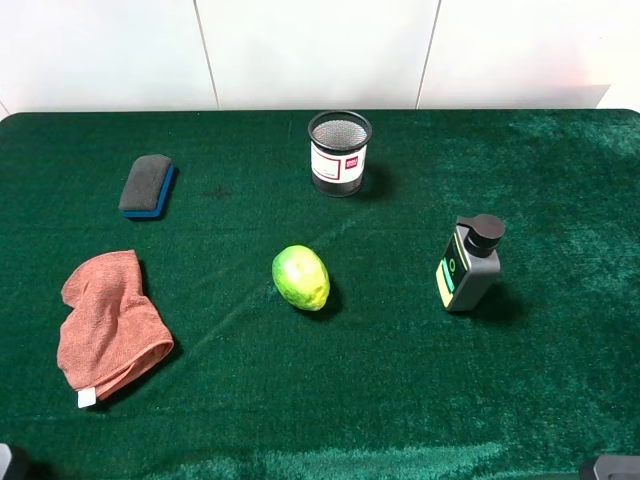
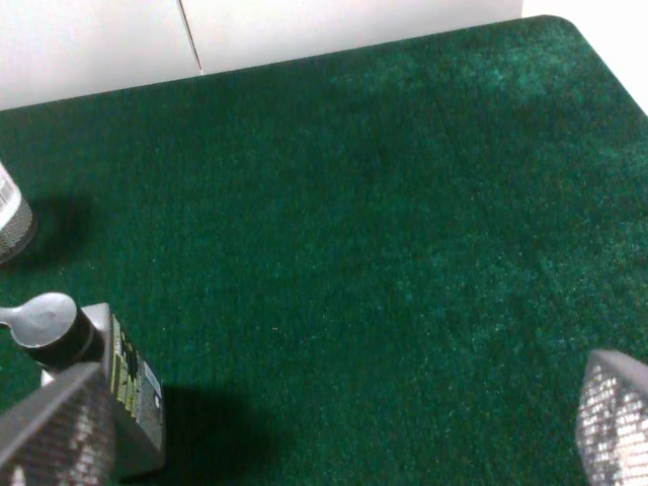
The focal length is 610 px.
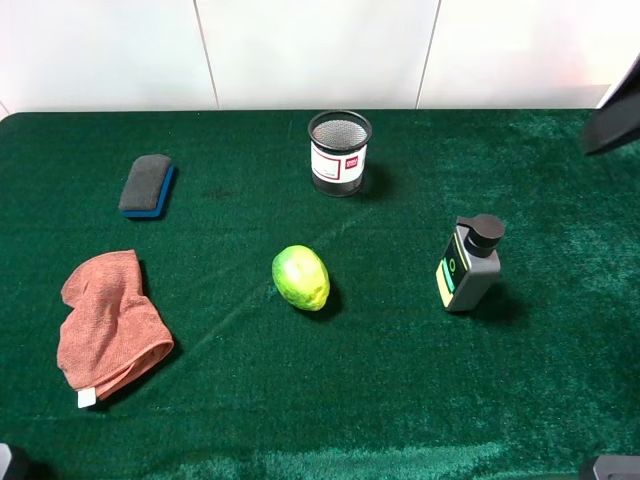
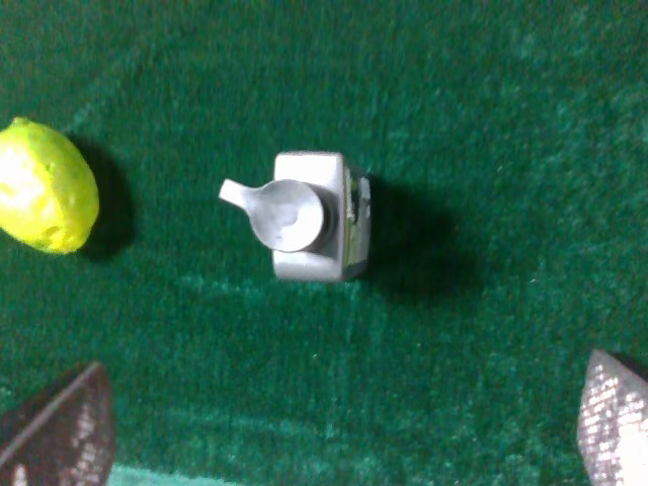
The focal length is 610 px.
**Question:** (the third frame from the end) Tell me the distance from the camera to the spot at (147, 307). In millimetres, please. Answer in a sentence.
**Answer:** From the lens, the spot at (147, 307) is about 467 millimetres away.

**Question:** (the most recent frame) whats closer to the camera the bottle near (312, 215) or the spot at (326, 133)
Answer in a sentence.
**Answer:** Of the bottle near (312, 215) and the spot at (326, 133), the camera is closer to the bottle near (312, 215).

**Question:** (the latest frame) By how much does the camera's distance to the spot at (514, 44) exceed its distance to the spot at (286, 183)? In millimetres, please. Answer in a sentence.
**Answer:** Along the viewing axis, the spot at (514, 44) lies beyond the spot at (286, 183) by 115 millimetres.

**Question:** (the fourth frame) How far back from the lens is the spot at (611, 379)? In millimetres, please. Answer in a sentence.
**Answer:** The depth of the spot at (611, 379) is 116 millimetres.

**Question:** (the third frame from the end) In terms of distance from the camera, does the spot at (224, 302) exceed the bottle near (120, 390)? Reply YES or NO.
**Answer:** YES

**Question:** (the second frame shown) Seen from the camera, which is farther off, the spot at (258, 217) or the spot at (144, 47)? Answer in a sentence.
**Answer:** Of the spot at (258, 217) and the spot at (144, 47), the one sitting further away is the spot at (144, 47).

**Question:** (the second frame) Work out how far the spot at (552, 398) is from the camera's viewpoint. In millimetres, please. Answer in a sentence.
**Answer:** The scene depth at the spot at (552, 398) is 386 millimetres.

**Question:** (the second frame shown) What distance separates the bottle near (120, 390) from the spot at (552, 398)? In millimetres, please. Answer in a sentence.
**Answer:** The actual distance between the bottle near (120, 390) and the spot at (552, 398) is close to 259 millimetres.

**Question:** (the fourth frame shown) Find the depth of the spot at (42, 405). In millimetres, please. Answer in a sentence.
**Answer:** The camera is separated from the spot at (42, 405) by 99 millimetres.

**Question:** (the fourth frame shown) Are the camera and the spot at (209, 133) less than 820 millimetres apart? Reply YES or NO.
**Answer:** YES

